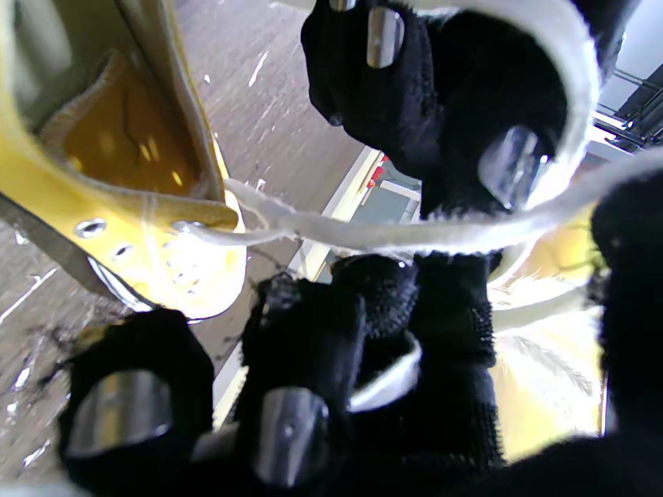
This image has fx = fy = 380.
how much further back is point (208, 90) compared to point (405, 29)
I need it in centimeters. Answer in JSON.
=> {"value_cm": 11.5}
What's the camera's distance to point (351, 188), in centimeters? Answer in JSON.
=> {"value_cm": 69.6}
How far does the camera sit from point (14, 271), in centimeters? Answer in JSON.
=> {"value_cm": 14.1}
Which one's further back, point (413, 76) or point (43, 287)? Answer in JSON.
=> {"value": "point (43, 287)"}
